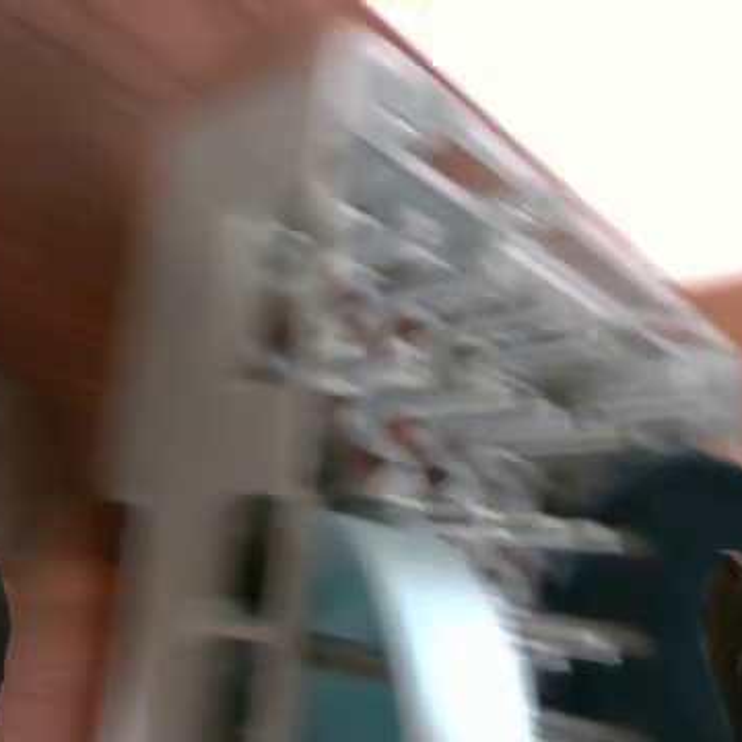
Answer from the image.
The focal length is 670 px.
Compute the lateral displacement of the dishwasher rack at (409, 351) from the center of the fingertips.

0.024 meters right

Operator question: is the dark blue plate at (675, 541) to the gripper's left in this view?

no

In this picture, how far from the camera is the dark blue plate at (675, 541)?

approximately 0.359 meters

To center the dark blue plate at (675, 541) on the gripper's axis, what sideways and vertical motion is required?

0.168 meters right, then 0.163 meters down

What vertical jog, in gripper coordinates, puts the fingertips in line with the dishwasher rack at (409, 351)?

0.072 meters down

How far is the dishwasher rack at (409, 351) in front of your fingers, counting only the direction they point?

approximately 0.261 meters

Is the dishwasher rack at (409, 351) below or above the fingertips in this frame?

above

